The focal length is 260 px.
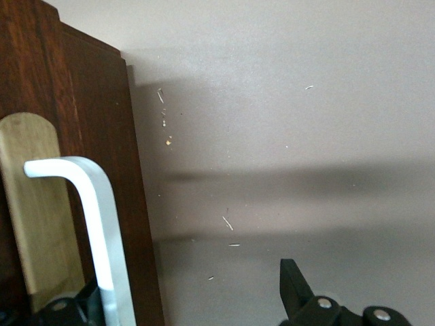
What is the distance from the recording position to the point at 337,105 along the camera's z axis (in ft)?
0.749

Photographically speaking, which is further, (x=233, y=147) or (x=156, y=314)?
(x=156, y=314)

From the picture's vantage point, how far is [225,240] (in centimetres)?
27.2

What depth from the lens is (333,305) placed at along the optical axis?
0.101 meters

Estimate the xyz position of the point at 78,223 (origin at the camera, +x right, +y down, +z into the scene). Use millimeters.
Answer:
(-78, 32, 145)

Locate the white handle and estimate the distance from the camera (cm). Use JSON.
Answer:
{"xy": [102, 224], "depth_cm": 11.3}

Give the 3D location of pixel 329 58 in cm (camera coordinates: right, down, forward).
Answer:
(9.4, -9.2, 22.3)

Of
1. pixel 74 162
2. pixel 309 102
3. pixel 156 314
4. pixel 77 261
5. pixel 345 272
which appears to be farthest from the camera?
pixel 156 314

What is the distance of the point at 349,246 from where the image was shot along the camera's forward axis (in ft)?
0.812

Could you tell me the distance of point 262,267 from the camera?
269 millimetres

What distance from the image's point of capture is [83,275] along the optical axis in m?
0.140

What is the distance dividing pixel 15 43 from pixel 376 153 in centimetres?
26.3

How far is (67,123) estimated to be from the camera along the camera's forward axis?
0.499 ft

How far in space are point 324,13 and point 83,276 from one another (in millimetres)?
258

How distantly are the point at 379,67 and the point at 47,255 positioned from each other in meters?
0.264

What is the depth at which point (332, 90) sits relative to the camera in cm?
22.7

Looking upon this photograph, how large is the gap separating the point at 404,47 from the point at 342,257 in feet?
0.622

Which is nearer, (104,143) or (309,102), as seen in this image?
(104,143)
